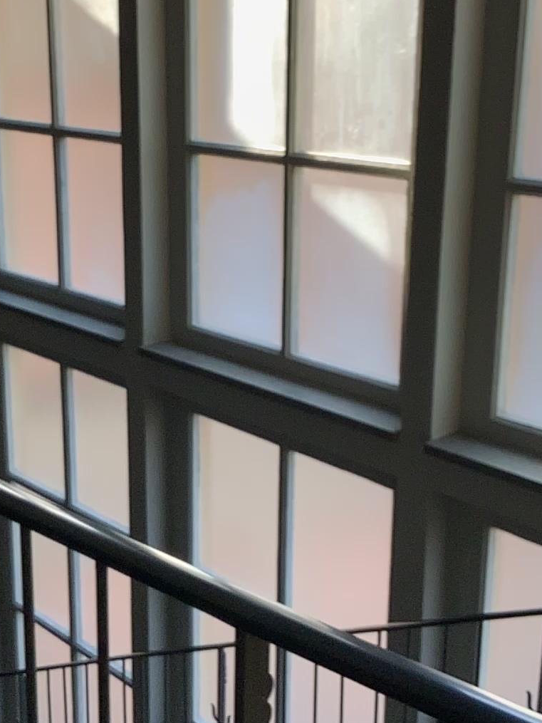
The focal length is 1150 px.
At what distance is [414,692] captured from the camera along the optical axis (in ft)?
3.37

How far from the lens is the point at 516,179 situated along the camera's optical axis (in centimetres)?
385

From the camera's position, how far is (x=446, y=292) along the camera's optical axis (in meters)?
3.95

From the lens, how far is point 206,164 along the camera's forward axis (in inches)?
196

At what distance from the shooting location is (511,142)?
12.5 ft

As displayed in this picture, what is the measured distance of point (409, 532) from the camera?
4.28 m

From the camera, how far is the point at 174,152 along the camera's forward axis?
4.93m

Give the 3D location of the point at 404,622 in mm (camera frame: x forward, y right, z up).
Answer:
(4454, 509, -1006)

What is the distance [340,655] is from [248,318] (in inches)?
155

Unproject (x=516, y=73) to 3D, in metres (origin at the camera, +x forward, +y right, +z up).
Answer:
(3.75, 0.79, 0.93)

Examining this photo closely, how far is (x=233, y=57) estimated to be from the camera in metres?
4.87

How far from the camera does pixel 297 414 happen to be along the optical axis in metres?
4.67

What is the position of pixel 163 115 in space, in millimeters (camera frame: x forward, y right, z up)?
(4883, -461, 1053)
